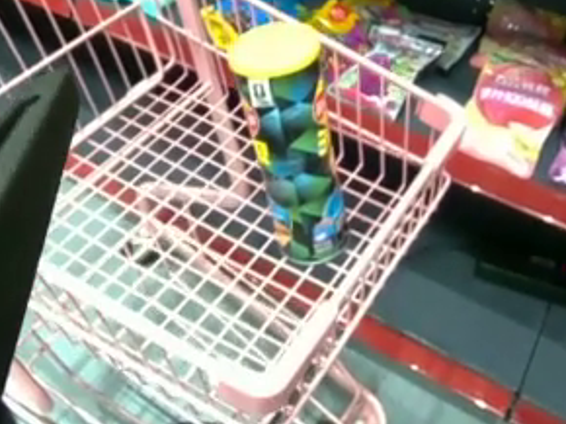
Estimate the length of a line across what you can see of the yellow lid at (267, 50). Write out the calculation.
Actual size: about 6.8 cm
Edge pixels: (228, 61), (319, 38)
Size in the image = sqrt((319 - 228)^2 + (61 - 38)^2) = 94 px
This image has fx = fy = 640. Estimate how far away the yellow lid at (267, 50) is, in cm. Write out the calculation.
Depth = focal length * actual size / size in the image = 640 * 6.8 / 94 = 46.3 cm
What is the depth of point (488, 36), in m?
0.949
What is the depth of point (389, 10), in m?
0.992
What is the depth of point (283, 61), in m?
0.448
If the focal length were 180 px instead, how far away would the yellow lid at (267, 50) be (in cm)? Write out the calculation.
Depth = focal length * actual size / size in the image = 180 * 6.8 / 94 = 13.0 cm
